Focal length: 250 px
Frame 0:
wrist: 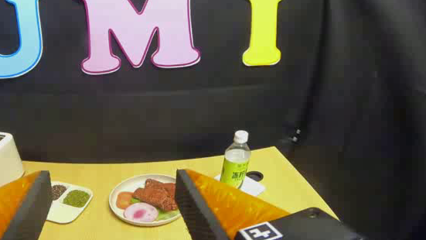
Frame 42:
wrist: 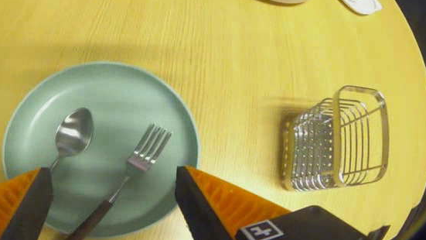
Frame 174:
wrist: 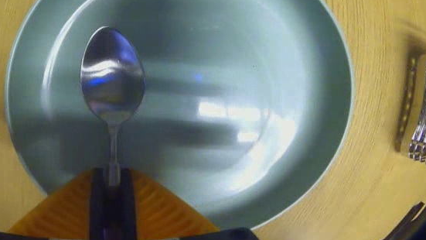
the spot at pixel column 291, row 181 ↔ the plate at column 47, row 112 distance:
171 millimeters
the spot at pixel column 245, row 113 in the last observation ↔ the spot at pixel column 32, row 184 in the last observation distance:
173 millimeters
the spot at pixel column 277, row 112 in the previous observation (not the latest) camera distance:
308 millimeters
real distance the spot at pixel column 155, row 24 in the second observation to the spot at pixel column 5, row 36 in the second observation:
233 millimeters
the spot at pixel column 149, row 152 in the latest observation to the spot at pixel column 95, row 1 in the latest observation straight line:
117 millimeters
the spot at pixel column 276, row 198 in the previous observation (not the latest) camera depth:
274 millimeters
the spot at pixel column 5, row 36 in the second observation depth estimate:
261 millimeters
